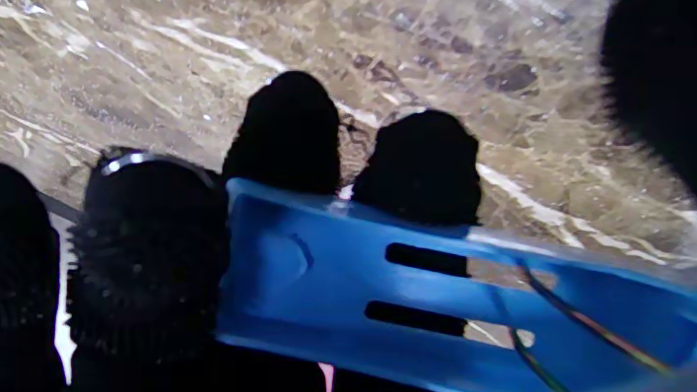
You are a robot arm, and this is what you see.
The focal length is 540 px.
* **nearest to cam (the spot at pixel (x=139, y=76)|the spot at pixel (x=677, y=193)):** the spot at pixel (x=677, y=193)
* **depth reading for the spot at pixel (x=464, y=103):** 15.9 cm
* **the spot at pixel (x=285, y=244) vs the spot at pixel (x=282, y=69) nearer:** the spot at pixel (x=285, y=244)
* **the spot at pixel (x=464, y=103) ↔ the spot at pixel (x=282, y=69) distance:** 5.5 cm
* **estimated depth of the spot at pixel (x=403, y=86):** 16.1 cm
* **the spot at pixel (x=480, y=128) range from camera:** 16.8 cm
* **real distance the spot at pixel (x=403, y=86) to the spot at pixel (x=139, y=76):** 10.6 cm
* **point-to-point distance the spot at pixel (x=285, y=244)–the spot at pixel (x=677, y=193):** 12.9 cm
